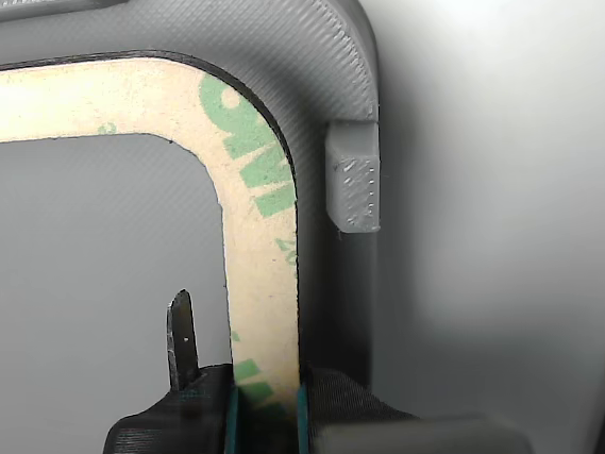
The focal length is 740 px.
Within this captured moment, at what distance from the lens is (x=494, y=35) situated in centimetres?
16.9

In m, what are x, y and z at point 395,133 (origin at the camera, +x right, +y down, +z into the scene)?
(0.023, -0.023, 0.181)

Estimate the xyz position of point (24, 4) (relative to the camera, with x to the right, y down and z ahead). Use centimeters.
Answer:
(-4.4, -3.6, 10.3)

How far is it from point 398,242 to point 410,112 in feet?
0.117

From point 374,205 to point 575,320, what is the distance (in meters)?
0.114

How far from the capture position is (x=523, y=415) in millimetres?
212

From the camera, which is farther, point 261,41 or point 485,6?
point 485,6

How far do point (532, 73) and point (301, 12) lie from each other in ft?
0.255

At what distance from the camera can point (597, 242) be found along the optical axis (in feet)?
0.617

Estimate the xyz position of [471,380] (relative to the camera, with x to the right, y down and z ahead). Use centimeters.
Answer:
(5.0, 4.5, 20.8)

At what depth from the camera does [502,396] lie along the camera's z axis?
21.0cm

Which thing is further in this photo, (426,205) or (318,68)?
(426,205)

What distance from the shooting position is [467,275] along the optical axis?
7.68 inches

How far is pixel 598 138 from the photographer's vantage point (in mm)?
177

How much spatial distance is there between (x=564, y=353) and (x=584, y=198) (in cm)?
4.9

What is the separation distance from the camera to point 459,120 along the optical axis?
178 millimetres

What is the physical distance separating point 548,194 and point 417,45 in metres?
0.052

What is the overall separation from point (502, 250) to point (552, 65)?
0.052 meters

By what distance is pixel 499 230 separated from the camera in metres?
0.189

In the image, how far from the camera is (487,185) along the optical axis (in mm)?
185

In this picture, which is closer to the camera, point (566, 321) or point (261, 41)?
point (261, 41)
